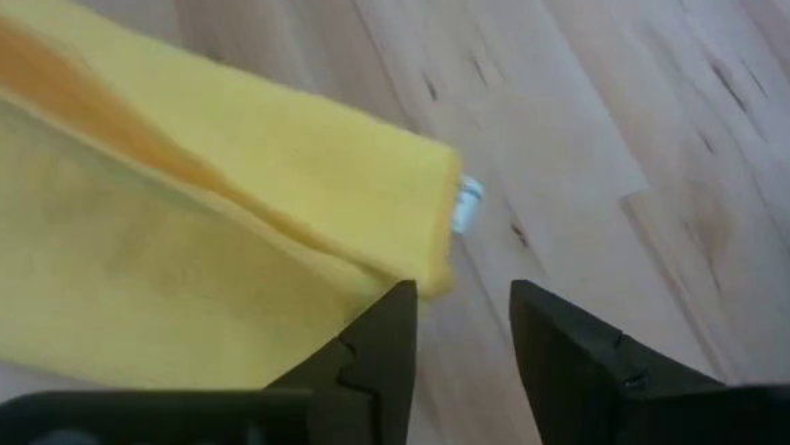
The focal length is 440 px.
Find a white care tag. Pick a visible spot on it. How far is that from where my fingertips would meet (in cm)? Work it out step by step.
Where the fingertips would meet: pixel (465, 294), depth ≈ 10.9 cm
White care tag: pixel (470, 197), depth ≈ 18.3 cm
Forward = object depth − fingertip depth = 18.3 − 10.9 = 7.4 cm
Right of the fingertips ≈ 0.9 cm
Down from the fingertips ≈ -2.7 cm
Straight-line distance = √(forward² + right² + down²) = √(7.4² + 0.9² + (-2.7)²) = 7.9 cm
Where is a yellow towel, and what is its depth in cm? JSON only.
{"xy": [212, 210], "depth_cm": 14.9}
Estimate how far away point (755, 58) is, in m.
0.246
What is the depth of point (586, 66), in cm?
22.0
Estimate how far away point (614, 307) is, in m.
0.180
